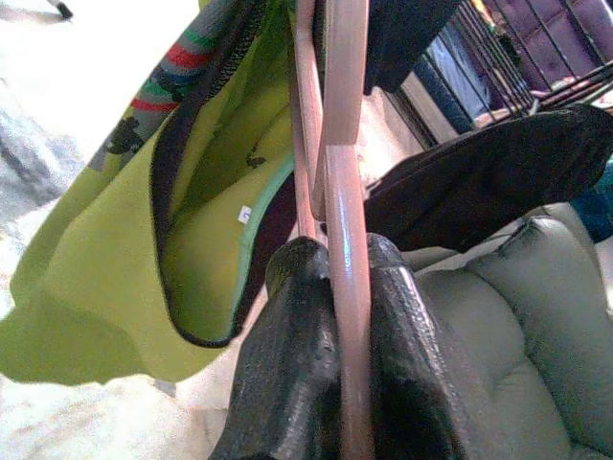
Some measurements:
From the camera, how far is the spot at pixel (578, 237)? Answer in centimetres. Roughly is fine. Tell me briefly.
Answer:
Looking through the camera, the spot at pixel (578, 237) is about 87 cm away.
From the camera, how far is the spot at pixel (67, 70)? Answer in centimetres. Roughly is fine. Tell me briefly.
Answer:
Looking through the camera, the spot at pixel (67, 70) is about 86 cm away.
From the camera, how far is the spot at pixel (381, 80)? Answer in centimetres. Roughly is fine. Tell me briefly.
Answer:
Looking through the camera, the spot at pixel (381, 80) is about 79 cm away.
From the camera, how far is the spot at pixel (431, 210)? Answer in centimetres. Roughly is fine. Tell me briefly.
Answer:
Looking through the camera, the spot at pixel (431, 210) is about 70 cm away.
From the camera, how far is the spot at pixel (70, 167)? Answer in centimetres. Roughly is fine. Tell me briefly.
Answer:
Looking through the camera, the spot at pixel (70, 167) is about 78 cm away.
